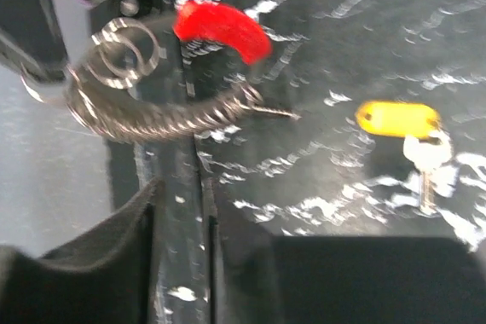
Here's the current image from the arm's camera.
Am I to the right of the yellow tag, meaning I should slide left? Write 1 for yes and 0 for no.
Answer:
0
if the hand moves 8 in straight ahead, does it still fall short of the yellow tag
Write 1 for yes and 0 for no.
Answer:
0
